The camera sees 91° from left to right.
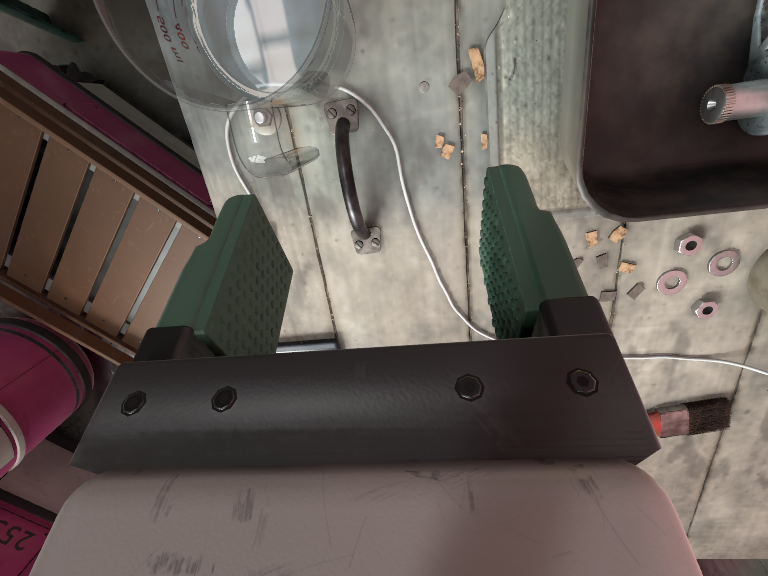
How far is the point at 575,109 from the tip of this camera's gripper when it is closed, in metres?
0.178

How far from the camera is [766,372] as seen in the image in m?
0.345

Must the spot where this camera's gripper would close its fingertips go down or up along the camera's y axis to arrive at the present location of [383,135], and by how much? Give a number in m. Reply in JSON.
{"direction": "up", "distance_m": 0.100}

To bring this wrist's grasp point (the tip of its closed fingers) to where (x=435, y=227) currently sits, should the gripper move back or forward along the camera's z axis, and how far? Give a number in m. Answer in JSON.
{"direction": "forward", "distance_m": 0.198}

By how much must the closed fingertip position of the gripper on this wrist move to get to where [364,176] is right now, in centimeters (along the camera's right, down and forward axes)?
(-1.4, -7.1, 18.3)

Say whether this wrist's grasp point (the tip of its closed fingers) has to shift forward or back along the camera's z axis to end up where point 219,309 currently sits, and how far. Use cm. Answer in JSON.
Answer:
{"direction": "back", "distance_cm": 3.6}

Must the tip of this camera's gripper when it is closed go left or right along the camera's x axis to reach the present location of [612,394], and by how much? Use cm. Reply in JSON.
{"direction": "right", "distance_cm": 3.8}

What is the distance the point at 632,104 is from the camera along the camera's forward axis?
0.884 ft

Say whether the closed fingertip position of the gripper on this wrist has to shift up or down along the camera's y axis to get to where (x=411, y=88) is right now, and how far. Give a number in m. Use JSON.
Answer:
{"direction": "up", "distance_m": 0.129}

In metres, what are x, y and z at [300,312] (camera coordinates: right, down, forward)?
(-0.083, 0.024, 0.374)

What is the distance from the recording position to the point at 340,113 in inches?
11.45

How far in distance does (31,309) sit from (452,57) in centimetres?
77.5

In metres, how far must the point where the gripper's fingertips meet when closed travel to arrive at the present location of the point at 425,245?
0.207

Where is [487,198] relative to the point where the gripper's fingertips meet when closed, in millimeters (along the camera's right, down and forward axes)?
(33, -5, -20)

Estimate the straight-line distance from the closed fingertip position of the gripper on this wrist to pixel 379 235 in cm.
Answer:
20.3

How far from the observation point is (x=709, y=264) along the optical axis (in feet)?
1.057

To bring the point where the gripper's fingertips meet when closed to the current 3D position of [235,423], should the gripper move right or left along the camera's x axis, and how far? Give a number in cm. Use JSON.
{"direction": "left", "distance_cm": 2.3}

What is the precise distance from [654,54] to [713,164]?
0.310ft

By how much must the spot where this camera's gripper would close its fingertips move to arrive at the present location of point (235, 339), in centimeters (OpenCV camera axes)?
(-3.7, 3.5, -2.9)

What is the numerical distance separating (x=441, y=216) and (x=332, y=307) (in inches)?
5.38
